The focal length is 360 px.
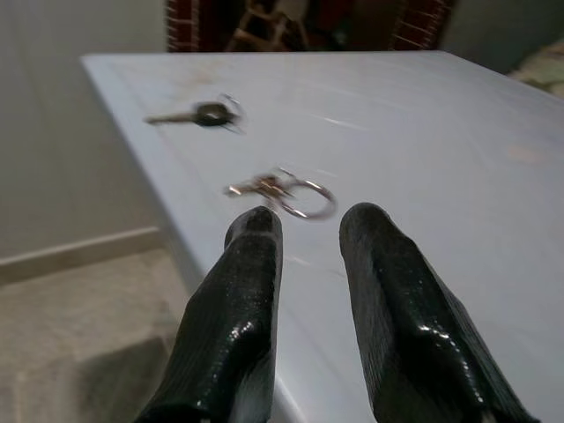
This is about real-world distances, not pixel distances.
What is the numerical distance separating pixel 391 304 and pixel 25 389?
3.296ft

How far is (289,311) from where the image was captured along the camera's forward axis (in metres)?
0.18

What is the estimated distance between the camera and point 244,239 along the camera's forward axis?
7.7 centimetres

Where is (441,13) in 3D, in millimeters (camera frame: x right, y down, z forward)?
(540, -641, 1189)

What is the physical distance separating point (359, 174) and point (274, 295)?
0.25m

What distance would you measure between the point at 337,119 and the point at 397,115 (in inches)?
3.60

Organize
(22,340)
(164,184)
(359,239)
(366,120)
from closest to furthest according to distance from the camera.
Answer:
1. (359,239)
2. (164,184)
3. (366,120)
4. (22,340)

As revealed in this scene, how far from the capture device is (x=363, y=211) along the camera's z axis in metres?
0.10

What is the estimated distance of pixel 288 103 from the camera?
15.89 inches

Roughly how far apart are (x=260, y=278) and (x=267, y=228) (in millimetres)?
22

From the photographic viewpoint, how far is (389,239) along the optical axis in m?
0.08

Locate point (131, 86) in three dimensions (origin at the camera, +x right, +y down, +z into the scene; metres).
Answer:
(-0.159, -0.125, 0.377)

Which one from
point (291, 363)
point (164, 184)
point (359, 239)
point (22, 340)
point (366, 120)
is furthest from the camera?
point (22, 340)

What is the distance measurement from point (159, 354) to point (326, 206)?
779 millimetres

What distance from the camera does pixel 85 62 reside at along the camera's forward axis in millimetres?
421

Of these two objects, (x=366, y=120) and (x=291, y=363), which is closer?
(x=291, y=363)

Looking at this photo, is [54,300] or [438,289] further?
[54,300]

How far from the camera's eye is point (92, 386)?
795 mm

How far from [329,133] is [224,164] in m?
0.13

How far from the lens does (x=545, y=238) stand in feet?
0.89

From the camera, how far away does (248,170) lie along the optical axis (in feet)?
0.91

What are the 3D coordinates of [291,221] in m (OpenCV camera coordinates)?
(0.006, 0.011, 0.234)

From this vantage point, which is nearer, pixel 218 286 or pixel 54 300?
pixel 218 286
